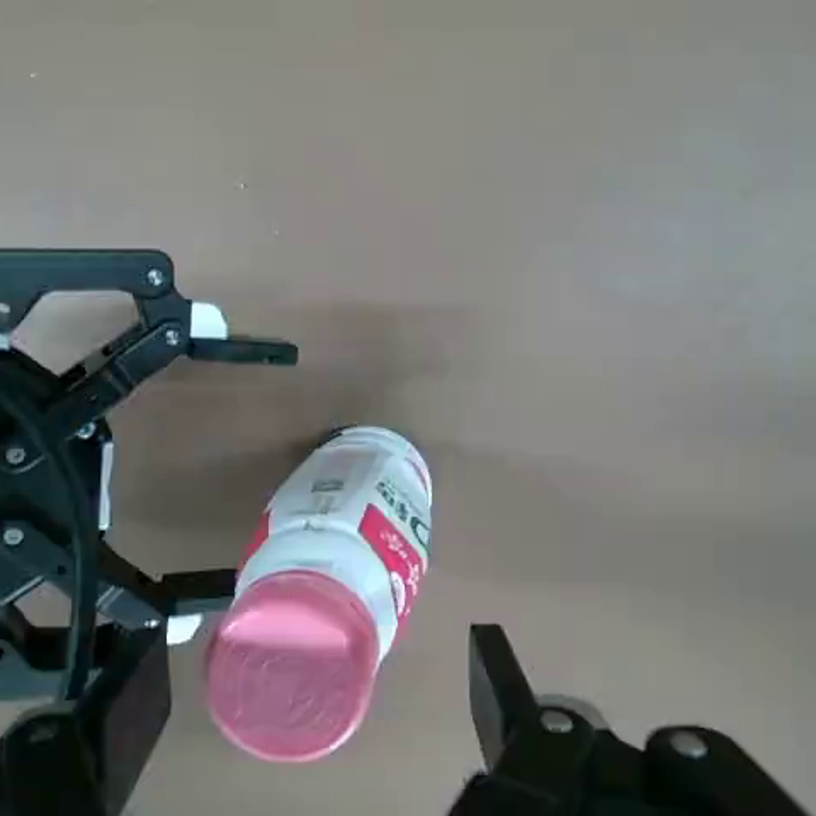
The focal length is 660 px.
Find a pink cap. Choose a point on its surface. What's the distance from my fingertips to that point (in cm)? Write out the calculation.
Where the fingertips would meet: pixel (323, 641), depth ≈ 15.6 cm
Pink cap: pixel (288, 667), depth ≈ 14.6 cm
Forward = object depth - fingertip depth = 14.6 - 15.6 = -1.0 cm
Right of the fingertips ≈ -0.7 cm
Down from the fingertips ≈ 0.2 cm
Straight-line distance = √(forward² + right² + down²) = √((-1.0)² + (-0.7)² + 0.2²) = 1.2 cm
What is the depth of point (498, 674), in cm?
11.9
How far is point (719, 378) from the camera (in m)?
0.32
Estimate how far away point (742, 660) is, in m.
0.33
